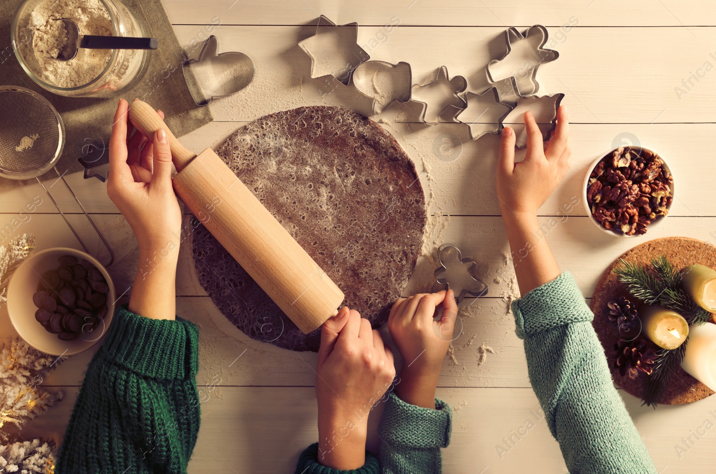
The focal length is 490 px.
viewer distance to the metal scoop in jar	489 mm
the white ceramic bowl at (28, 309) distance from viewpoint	535 mm
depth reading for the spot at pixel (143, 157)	556 mm
